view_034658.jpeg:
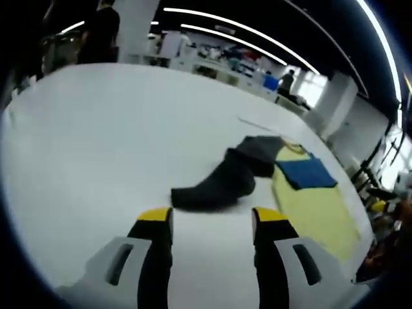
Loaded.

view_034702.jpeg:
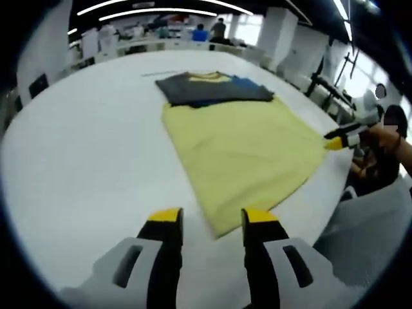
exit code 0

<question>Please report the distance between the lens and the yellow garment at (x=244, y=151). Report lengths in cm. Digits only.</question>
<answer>20.1</answer>
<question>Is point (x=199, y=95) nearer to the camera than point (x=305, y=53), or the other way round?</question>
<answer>point (x=199, y=95)</answer>
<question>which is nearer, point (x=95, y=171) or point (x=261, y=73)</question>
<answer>point (x=95, y=171)</answer>
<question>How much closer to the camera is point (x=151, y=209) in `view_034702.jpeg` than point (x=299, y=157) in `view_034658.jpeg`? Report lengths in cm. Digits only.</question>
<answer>24.3</answer>
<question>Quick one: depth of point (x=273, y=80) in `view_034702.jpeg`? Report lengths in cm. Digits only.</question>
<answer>57.3</answer>
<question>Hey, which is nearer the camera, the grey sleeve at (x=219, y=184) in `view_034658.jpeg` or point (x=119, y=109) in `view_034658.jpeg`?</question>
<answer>grey sleeve at (x=219, y=184) in `view_034658.jpeg`</answer>
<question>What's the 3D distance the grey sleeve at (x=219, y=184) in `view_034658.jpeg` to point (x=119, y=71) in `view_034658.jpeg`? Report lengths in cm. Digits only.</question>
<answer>81.2</answer>
